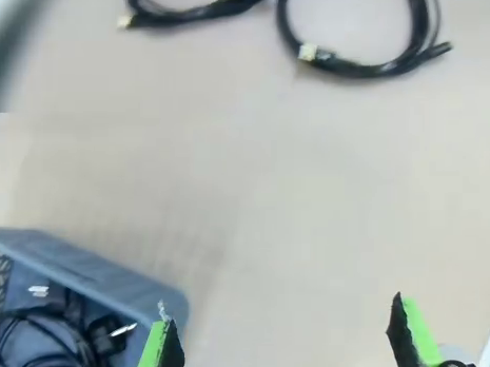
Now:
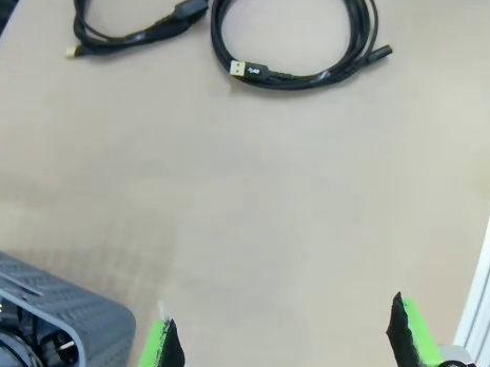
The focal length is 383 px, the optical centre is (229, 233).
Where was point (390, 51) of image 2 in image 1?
[450, 47]
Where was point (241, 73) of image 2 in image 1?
[310, 58]
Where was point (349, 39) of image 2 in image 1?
[410, 33]
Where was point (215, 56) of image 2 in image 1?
[280, 38]
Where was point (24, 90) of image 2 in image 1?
[69, 61]
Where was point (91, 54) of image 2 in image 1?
[146, 26]
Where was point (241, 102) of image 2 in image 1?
[307, 88]
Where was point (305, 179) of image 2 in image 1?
[368, 169]
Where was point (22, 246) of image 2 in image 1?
[67, 226]
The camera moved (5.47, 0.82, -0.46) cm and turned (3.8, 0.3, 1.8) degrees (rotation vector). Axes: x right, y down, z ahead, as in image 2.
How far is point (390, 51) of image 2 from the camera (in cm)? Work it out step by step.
Same point in image 1: (450, 47)
Lens distortion: too large to triangulate
Depth by eye ≈ 31.7 cm
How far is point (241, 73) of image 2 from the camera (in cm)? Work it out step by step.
Same point in image 1: (310, 58)
Lens distortion: too large to triangulate
Depth by eye ≈ 32.0 cm
